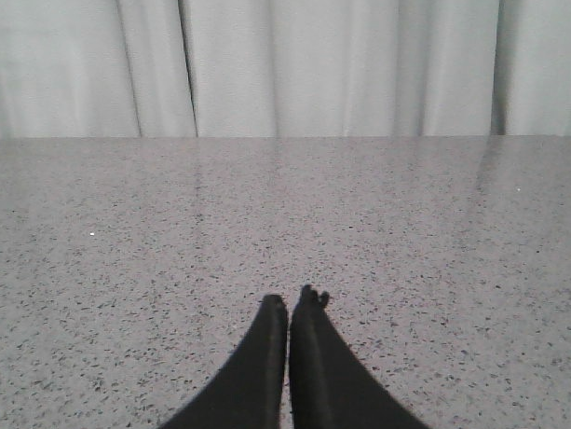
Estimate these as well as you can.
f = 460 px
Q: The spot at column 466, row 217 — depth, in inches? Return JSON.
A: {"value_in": 15.4}
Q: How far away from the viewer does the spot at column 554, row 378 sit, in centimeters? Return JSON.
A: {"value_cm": 22.7}
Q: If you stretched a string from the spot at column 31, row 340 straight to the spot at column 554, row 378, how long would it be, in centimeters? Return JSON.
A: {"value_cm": 26.7}
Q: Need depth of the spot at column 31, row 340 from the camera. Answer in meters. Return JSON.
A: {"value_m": 0.251}
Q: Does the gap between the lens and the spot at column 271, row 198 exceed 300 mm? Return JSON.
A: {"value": true}
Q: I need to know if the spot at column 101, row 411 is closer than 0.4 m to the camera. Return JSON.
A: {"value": true}
